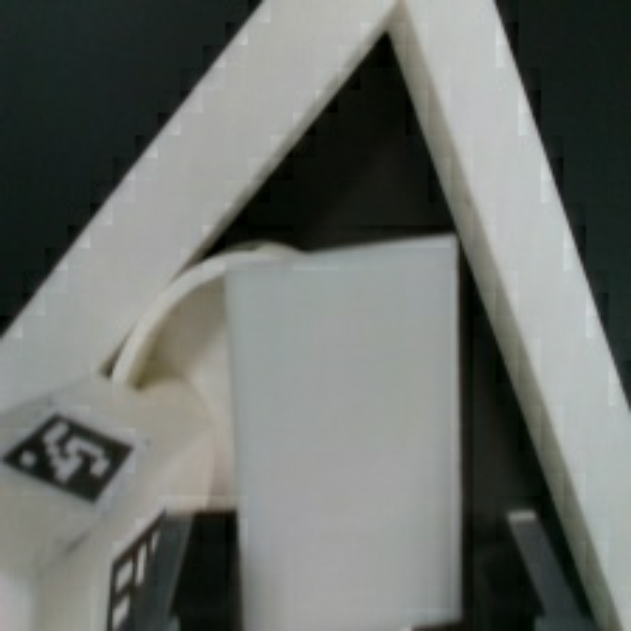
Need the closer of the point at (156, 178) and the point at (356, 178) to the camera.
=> the point at (156, 178)
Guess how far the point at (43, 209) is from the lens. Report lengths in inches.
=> 6.2 inches
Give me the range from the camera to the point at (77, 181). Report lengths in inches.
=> 6.1 inches
